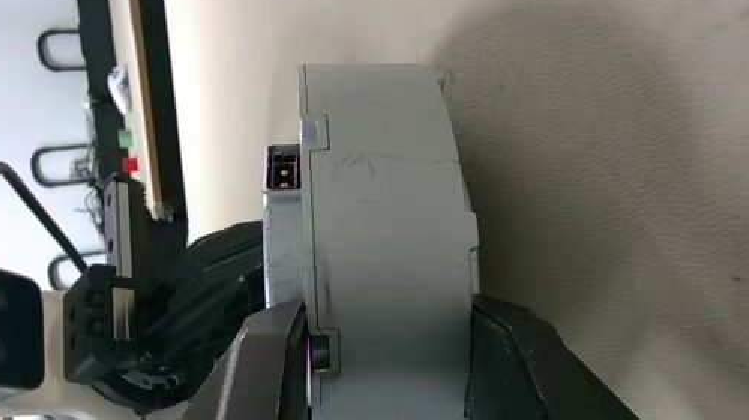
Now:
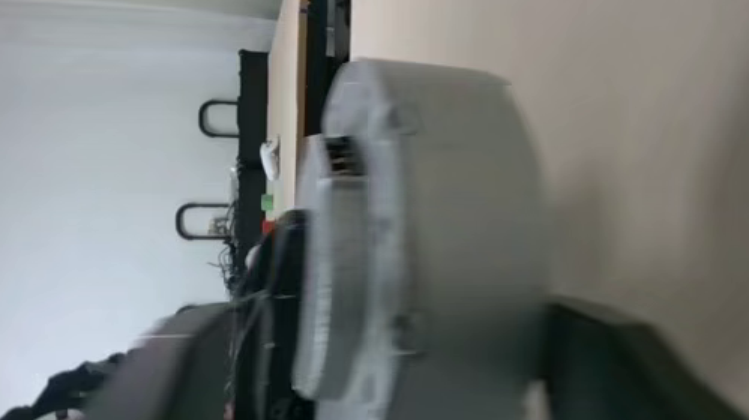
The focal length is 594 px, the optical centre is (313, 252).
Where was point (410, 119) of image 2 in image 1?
moved
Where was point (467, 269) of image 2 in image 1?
moved
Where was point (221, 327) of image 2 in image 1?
on the gripper
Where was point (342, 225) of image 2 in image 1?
moved
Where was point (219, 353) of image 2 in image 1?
on the gripper
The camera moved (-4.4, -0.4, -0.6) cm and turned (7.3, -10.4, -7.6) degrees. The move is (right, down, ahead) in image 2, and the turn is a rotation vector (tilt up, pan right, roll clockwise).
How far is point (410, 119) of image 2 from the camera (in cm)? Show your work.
Same point in image 1: it moved, so can't triangulate
Depth by eye: about 9.6 cm
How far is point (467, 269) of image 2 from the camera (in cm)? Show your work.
Same point in image 1: it moved, so can't triangulate
Depth by eye: about 9.0 cm
